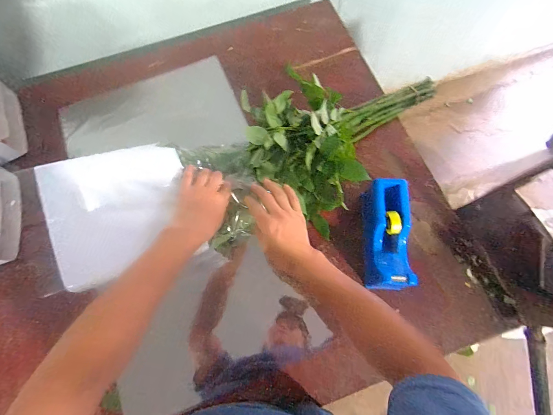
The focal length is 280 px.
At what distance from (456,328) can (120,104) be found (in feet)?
2.93

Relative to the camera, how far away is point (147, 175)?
476 millimetres

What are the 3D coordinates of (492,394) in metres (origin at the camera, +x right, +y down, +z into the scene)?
(0.910, 0.784, 1.184)

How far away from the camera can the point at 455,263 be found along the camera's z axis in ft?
1.85

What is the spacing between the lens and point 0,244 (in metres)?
0.57

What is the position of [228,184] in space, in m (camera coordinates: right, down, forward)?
(-0.090, -0.044, 0.526)

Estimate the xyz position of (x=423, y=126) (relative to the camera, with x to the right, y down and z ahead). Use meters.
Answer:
(0.829, -0.456, 1.587)

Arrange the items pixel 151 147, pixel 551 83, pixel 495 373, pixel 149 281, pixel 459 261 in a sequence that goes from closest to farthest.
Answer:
pixel 149 281
pixel 151 147
pixel 459 261
pixel 495 373
pixel 551 83

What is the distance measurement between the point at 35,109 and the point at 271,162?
2.111 feet

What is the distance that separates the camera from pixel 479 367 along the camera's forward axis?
4.071 feet

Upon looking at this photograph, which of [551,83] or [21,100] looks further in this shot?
[551,83]

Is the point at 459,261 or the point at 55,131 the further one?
the point at 55,131

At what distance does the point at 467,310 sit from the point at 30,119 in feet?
3.54

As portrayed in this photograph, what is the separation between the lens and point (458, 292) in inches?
21.46

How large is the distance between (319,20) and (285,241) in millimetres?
684

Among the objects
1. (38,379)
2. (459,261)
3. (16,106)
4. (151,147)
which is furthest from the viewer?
(16,106)

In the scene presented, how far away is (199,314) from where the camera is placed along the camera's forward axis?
2.328ft

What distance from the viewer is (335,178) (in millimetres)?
539

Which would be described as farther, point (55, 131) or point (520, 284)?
point (55, 131)

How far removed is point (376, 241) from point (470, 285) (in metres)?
0.21

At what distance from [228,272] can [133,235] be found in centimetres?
32.3

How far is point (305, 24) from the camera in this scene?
0.78 meters

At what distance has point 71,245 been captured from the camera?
41.9 cm
